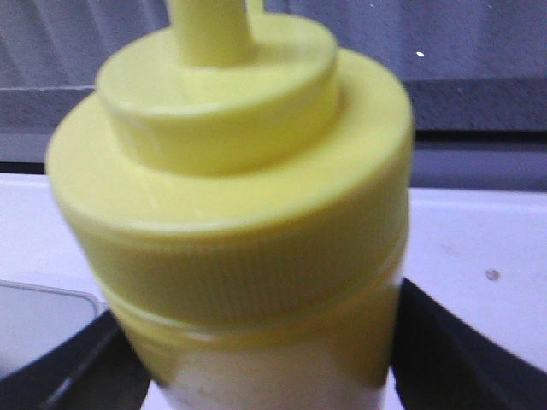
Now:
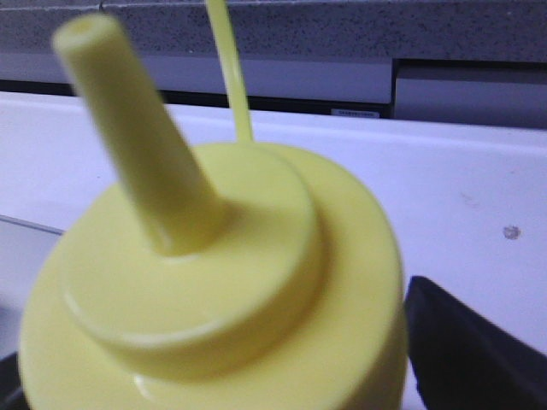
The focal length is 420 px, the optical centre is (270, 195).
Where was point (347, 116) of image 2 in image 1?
hidden
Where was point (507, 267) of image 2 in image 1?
[495, 304]
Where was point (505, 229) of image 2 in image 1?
[486, 272]
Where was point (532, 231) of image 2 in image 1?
[509, 273]
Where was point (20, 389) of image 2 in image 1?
on the gripper
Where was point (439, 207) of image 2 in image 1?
[424, 257]
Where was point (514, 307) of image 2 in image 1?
[509, 338]
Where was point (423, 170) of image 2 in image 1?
hidden
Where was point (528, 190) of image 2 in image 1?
[497, 240]
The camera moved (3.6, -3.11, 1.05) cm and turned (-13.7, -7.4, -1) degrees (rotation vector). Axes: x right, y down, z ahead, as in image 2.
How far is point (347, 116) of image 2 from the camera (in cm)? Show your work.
Same point in image 1: hidden, so can't triangulate
Estimated depth ≈ 35.0 cm
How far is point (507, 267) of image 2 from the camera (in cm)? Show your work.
Same point in image 1: (495, 304)
Lens distortion: small
With the camera's turn undone = (495, 304) rotated by (13.7, 7.4, 1) degrees = (560, 210)
Shift in y = 210 - 267 = -57 px
Pixels from centre = 210 - 195 = 15 px
Depth = (focal length * move down - pixels from centre * move ahead) / shift = (420 * (-3.11) - 15 * 1.05) / (-57) = (-1306.2 - 15.75) / (-57) = -1321.95 / (-57) = 23.2 cm
